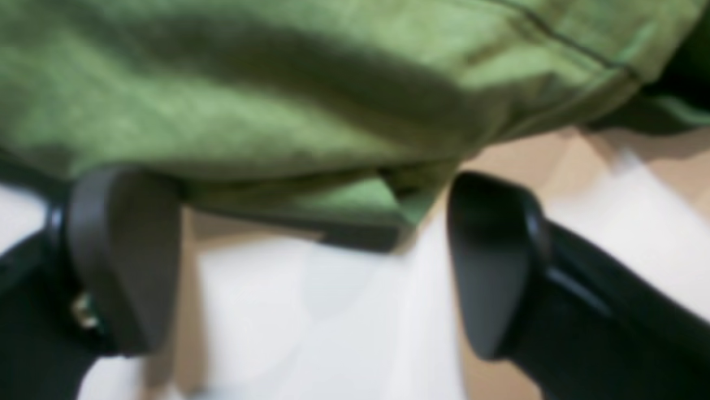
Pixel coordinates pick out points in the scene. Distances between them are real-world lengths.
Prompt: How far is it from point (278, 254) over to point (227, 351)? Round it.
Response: 1 inch

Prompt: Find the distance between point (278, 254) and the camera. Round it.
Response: 5 inches

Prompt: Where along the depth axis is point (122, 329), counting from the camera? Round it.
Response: 3 inches

